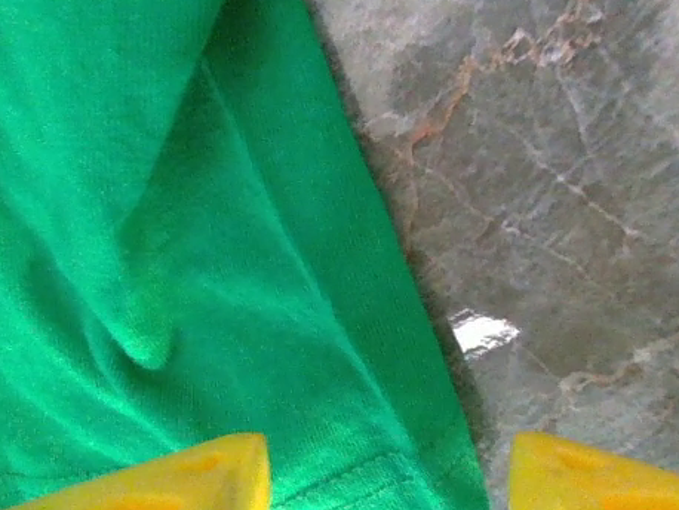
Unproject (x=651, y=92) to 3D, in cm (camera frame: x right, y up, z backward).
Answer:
(4.6, 2.4, -8.1)

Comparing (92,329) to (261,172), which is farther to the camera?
(92,329)

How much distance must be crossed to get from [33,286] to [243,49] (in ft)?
0.224

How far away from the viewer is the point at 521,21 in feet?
0.273

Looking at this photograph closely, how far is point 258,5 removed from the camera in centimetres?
9.1

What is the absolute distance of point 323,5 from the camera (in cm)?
9.2

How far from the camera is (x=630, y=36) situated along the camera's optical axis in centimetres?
7.9

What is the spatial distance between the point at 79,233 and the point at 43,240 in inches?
0.68

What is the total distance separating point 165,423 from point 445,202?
0.073 metres

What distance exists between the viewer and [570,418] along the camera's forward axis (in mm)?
106

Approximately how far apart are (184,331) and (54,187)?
0.036 metres

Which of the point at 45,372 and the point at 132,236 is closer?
the point at 132,236

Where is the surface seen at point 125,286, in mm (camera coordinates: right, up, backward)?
(-40, -6, -111)

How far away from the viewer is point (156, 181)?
0.341ft

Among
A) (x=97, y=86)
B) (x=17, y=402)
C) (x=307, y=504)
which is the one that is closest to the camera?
(x=97, y=86)

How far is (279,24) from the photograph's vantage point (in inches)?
3.64

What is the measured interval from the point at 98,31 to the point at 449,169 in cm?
5.9

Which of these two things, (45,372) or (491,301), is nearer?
(491,301)

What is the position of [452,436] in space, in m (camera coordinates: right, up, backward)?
(0.022, -0.035, -0.110)

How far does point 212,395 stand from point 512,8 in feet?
0.297

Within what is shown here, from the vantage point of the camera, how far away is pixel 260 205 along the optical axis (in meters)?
0.103

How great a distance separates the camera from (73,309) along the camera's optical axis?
124 millimetres

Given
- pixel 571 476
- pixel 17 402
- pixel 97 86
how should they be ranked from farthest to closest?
pixel 17 402 → pixel 97 86 → pixel 571 476
